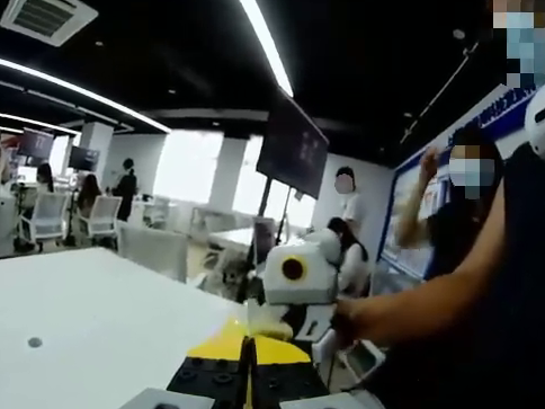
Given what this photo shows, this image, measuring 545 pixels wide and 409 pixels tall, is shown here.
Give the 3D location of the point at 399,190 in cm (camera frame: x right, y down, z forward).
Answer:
(213.0, -25.7, 360.4)

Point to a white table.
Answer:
(47, 347)

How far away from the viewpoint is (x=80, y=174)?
2.67m

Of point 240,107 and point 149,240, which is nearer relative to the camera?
point 149,240

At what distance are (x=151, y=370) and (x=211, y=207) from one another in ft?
15.50

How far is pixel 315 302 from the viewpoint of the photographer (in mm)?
229

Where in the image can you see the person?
(543, 302)

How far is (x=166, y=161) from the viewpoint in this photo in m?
5.21

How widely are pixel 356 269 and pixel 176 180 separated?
4.58m

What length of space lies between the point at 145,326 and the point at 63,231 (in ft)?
7.90

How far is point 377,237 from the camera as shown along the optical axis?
4.04m

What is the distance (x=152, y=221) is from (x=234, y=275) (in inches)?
96.10

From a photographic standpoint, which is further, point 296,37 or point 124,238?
point 296,37

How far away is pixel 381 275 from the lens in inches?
47.57

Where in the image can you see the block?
[256,322]

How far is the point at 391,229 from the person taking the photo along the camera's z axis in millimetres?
3515

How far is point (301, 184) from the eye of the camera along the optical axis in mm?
1143

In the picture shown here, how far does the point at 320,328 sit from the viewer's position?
0.695 feet

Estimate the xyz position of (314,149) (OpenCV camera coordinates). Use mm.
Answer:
(222, -288, 1212)

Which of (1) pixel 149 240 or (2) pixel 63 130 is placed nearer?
(1) pixel 149 240
